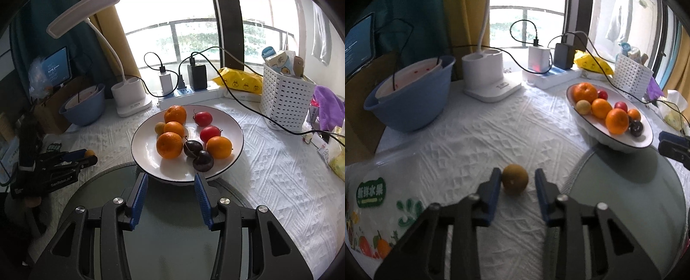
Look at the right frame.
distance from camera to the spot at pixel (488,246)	8.7 cm.
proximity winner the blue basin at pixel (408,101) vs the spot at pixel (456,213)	The spot at pixel (456,213).
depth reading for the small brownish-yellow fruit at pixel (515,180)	11.2 cm.
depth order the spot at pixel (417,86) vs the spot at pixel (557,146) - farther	The spot at pixel (557,146).
